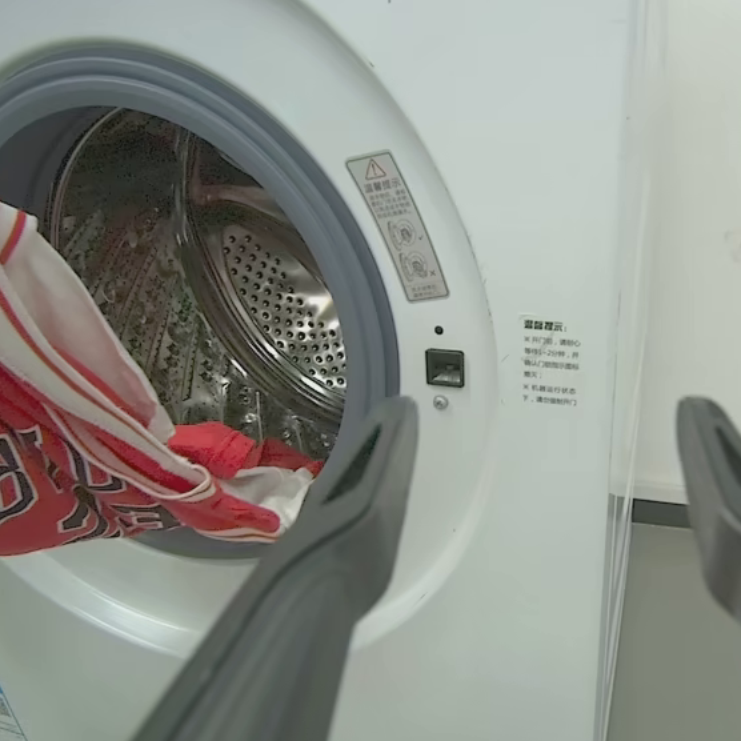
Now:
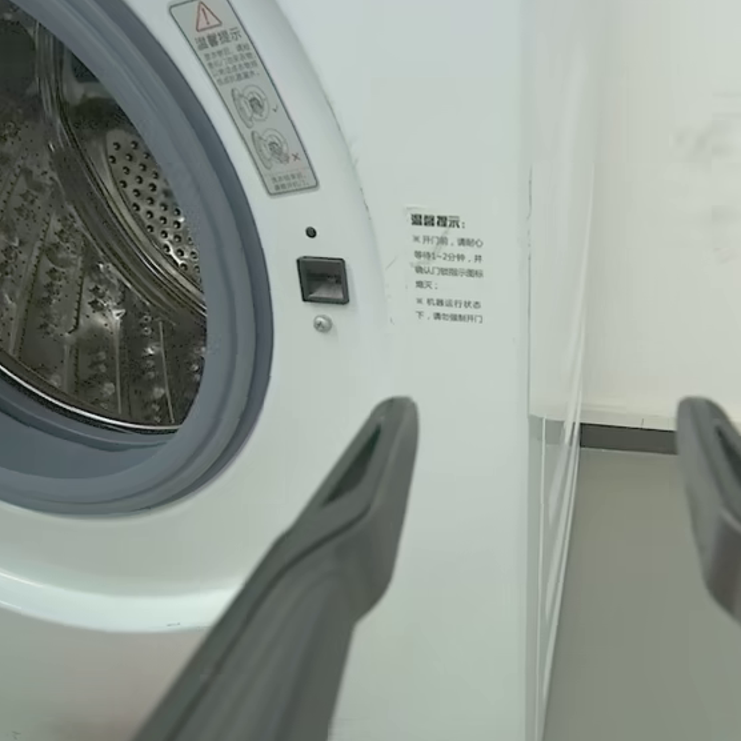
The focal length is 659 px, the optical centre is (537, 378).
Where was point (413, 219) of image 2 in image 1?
[526, 323]
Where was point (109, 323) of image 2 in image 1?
[216, 392]
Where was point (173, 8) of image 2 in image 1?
[349, 163]
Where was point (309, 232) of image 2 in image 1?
[437, 330]
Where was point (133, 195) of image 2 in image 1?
[242, 281]
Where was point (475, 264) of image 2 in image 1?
[572, 359]
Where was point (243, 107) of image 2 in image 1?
[395, 235]
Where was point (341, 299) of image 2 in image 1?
[458, 383]
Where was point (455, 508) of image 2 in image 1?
[541, 561]
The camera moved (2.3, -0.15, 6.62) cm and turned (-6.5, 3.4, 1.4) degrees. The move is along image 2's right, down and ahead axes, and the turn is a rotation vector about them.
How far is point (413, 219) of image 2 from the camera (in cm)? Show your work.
Same point in image 1: (526, 323)
Lens distortion: small
Without the rotation = (526, 323) rotated by (6.5, -3.4, -1.4) degrees = (484, 247)
Shift in x = 484 − 413 = 71 px
Pixels from centre = 484 − 537 = -53 px
Depth = (focal length × move right − pixels from centre × move ahead) ÷ shift = (659 × 2.3 − (-53) × 6.62) ÷ 71 = (1515.7 − (-350.86)) ÷ 71 = 1866.56 ÷ 71 = 26.3 cm
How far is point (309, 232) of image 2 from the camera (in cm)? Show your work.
Same point in image 1: (437, 330)
Lens distortion: small
Without the rotation = (437, 330) rotated by (6.5, -3.4, -1.4) degrees = (393, 256)
Shift in x = 393 − 309 = 84 px
Pixels from centre = 393 − 537 = -144 px
Depth = (focal length × move right − pixels from centre × move ahead) ÷ shift = (659 × 2.3 − (-144) × 6.62) ÷ 84 = (1515.7 − (-953.28)) ÷ 84 = 2468.98 ÷ 84 = 29.4 cm
